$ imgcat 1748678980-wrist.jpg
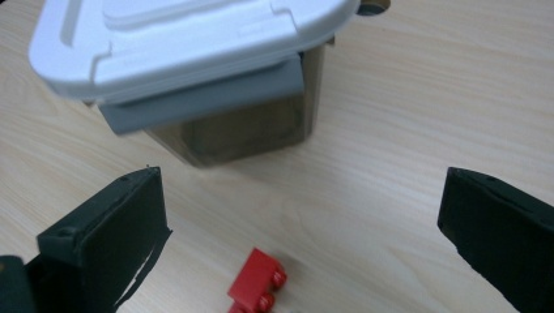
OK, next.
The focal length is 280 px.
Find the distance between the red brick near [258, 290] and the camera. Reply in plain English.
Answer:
It's 16.6 centimeters away.
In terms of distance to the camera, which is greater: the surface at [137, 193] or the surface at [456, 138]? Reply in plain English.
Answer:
That would be the surface at [456, 138].
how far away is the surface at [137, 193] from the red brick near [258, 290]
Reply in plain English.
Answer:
Approximately 12.1 centimeters.
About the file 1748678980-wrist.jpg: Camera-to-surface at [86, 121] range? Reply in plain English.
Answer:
Roughly 29.9 centimeters from the viewpoint.
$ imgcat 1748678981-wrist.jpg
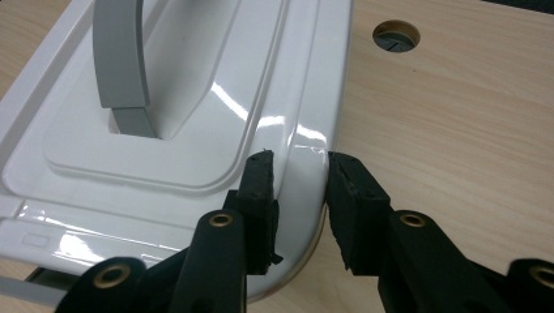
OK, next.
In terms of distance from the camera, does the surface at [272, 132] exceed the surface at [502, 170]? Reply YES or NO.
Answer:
NO.
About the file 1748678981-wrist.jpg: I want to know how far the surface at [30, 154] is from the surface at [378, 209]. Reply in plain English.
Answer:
Just about 21.8 centimeters.
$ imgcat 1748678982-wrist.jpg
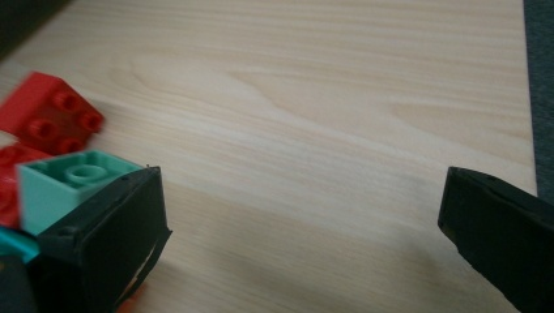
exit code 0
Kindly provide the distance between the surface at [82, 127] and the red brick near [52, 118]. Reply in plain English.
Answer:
Close to 1.4 centimeters.
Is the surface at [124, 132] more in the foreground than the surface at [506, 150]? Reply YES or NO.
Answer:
NO.
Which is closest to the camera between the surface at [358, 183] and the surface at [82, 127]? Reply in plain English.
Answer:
That's the surface at [358, 183].
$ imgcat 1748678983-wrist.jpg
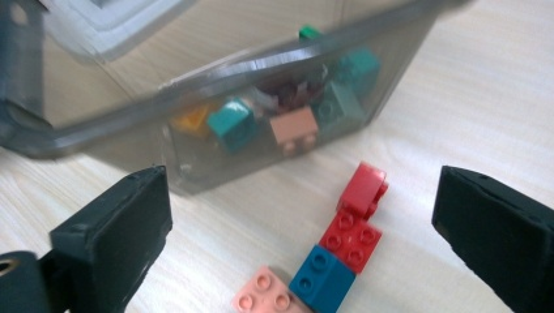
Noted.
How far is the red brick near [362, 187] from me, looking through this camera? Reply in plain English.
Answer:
It's 18.8 centimeters away.
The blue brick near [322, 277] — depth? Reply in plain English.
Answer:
I'd estimate 16.9 centimeters.
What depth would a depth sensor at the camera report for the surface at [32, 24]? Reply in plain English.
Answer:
I'd estimate 16.3 centimeters.
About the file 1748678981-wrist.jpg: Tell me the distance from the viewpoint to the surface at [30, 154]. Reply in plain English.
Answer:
Depth: 18.4 centimeters.
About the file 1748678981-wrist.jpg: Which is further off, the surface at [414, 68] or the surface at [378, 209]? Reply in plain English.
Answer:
The surface at [414, 68] is the more distant one.
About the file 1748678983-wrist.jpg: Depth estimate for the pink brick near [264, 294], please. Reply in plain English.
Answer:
That's 17.7 centimeters.
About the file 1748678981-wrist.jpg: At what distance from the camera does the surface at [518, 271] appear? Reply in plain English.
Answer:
Maybe 6.0 centimeters.
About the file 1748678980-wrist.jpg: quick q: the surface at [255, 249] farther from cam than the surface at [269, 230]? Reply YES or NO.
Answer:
NO.
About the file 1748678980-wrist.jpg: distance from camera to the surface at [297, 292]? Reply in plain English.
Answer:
The depth is 19.1 centimeters.
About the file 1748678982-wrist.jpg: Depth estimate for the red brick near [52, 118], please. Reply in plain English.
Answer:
Roughly 13.0 centimeters.
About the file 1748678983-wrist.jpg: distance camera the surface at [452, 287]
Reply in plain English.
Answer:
Maybe 18.5 centimeters.
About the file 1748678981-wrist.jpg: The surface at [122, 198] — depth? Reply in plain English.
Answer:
Approximately 16.5 centimeters.
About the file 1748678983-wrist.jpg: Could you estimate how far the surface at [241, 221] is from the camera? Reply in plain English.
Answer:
The depth is 21.9 centimeters.
